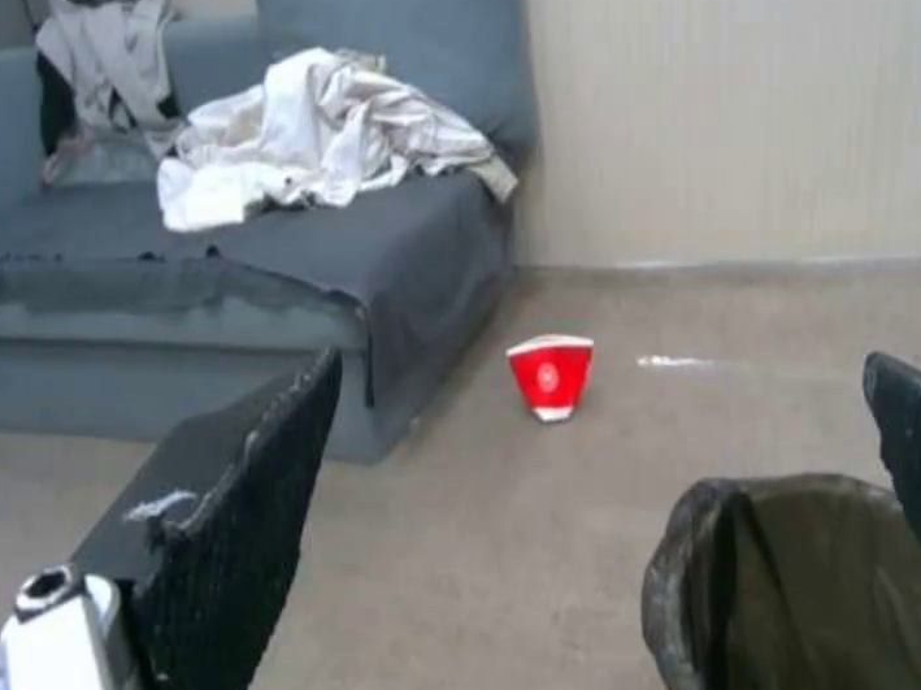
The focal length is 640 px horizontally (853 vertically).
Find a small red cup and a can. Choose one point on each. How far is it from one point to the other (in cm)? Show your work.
Small red cup: pixel (548, 376), depth ≈ 111.2 cm
Can: pixel (817, 637), depth ≈ 54.9 cm
Gap across the image ≈ 27.3 cm
Depth gap = 111.2 - 54.9 = 56.3 cm
Distance = √(gap across the image² + depth gap²) = √(27.3² + 56.3²) = 62.6 cm
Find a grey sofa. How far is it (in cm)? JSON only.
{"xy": [169, 276], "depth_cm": 104.4}
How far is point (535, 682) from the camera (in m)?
0.722
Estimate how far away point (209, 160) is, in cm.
129.8
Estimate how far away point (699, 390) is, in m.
1.151
